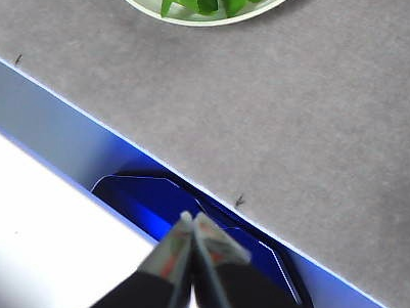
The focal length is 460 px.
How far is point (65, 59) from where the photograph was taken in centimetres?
37.1

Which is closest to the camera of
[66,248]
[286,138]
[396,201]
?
[396,201]

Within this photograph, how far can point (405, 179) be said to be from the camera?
305 millimetres

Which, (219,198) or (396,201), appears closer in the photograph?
(396,201)

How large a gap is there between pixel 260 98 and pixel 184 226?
22.3 centimetres

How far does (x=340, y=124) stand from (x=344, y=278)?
102mm

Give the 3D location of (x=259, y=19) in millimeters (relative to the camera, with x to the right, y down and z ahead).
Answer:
(40, -100, 342)

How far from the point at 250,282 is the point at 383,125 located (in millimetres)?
248

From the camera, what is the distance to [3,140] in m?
0.373

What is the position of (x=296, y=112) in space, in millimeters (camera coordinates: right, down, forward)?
(64, -29, 326)

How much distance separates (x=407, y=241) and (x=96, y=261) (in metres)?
0.214

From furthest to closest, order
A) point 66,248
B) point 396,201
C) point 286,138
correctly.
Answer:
point 66,248 → point 286,138 → point 396,201

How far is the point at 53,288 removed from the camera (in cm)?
34.6

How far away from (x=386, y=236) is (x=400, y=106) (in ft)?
0.283

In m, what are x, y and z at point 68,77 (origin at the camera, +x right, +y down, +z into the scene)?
(-0.110, -0.062, 0.368)

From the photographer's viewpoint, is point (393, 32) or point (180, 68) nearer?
point (393, 32)

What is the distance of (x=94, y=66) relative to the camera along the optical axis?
0.365 metres

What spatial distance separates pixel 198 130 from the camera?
0.340m

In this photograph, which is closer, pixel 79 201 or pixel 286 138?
pixel 286 138

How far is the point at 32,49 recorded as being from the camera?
378 millimetres

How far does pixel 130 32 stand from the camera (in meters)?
0.363

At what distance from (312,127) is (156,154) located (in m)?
0.114

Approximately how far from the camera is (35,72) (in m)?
0.374
